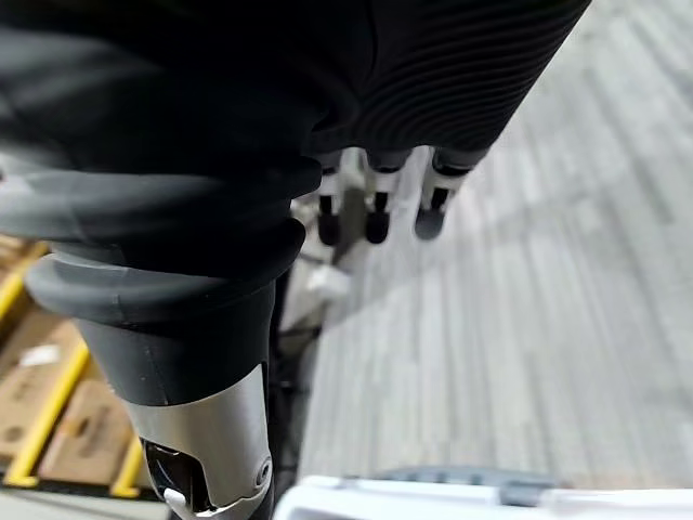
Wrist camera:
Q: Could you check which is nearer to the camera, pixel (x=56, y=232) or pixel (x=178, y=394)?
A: pixel (x=56, y=232)
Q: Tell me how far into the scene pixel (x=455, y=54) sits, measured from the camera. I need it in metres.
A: 0.063
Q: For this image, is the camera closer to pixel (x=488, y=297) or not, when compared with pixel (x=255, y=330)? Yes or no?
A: No.
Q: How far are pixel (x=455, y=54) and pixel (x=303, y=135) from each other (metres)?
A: 0.033
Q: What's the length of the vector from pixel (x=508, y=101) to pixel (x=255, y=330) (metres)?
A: 0.080
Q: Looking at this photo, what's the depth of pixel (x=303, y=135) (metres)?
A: 0.062
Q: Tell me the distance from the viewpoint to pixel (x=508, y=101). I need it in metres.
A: 0.076
